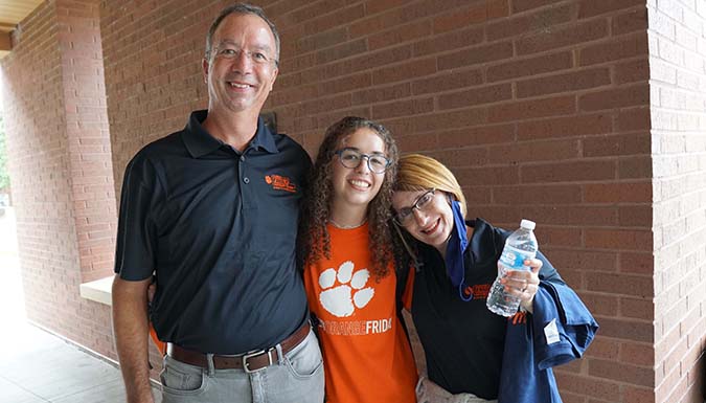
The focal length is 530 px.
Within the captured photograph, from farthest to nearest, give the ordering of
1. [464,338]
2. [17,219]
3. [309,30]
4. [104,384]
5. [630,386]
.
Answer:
1. [17,219]
2. [104,384]
3. [309,30]
4. [630,386]
5. [464,338]

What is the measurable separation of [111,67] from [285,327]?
4.15m

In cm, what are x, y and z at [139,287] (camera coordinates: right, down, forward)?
(-74, 30, 183)

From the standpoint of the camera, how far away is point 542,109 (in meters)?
2.14

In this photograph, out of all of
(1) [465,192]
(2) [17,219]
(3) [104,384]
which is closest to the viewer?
(1) [465,192]

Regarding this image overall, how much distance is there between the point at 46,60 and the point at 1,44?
1.40 m

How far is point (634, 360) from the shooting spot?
79.0 inches

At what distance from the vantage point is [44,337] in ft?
22.1

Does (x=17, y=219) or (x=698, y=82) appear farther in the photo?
(x=17, y=219)

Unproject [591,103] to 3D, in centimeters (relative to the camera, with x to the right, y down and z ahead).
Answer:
(91, -37, 201)

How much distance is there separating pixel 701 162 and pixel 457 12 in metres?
1.31

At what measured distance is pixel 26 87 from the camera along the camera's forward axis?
675 cm

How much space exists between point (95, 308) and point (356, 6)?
461 centimetres

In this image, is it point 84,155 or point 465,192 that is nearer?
point 465,192

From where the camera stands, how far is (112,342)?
5.61 meters

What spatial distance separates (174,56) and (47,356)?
399 centimetres

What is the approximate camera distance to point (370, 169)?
1.82 m

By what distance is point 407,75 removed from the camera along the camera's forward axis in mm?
2609

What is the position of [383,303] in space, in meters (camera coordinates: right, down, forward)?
(0.11, 0.37, 1.93)

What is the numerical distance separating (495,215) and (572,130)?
49cm

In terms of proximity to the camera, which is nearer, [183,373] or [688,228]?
[183,373]

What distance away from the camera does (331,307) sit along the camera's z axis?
1931mm

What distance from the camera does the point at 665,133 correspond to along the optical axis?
2.00m
